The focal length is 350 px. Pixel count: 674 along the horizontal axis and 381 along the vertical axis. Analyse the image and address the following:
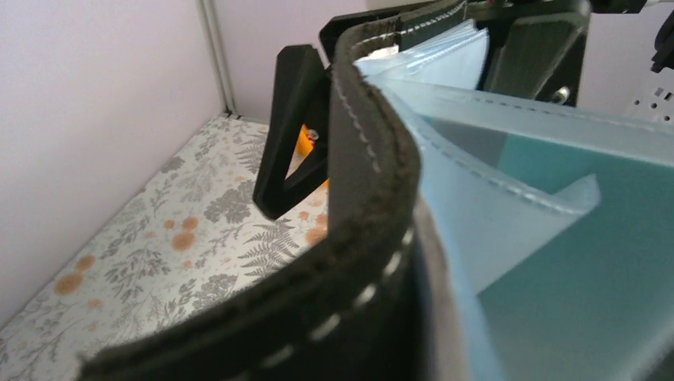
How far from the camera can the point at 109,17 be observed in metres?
0.555

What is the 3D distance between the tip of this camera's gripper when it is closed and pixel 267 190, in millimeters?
69

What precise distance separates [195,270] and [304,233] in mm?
193

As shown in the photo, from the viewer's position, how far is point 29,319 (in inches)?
20.08

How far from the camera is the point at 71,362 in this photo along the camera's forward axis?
1.536 ft

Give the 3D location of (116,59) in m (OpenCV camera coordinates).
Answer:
(-0.382, -0.223, 0.586)

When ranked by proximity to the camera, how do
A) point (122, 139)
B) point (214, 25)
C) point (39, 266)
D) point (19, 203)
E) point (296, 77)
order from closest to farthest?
point (296, 77)
point (19, 203)
point (39, 266)
point (122, 139)
point (214, 25)

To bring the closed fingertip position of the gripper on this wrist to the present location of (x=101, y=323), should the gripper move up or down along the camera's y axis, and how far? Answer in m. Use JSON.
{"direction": "down", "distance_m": 0.165}

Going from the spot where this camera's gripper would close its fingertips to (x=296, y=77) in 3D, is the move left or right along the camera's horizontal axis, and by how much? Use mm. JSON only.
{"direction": "left", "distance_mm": 20}

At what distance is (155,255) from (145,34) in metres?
0.406

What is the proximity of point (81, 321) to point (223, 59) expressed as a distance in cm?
63.0

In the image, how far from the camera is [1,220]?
47.1 centimetres

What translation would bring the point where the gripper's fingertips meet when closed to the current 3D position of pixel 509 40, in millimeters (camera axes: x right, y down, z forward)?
(60, -89, 29)

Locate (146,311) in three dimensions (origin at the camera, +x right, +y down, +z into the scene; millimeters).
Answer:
(-293, 186, 520)

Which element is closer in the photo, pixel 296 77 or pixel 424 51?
pixel 424 51

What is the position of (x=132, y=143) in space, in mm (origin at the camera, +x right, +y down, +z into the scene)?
(-399, -90, 662)

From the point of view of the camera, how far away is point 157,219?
2.130 ft

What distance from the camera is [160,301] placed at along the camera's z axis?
0.533 metres

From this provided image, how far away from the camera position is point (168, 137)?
755 millimetres

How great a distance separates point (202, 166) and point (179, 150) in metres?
0.088

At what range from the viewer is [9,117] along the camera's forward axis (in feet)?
1.488

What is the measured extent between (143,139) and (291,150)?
0.655m

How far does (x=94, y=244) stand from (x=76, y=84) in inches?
10.76

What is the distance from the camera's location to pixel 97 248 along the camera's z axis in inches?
23.67

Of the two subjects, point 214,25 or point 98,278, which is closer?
point 98,278

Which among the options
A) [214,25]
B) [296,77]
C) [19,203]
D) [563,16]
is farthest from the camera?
[214,25]

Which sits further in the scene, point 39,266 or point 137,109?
point 137,109
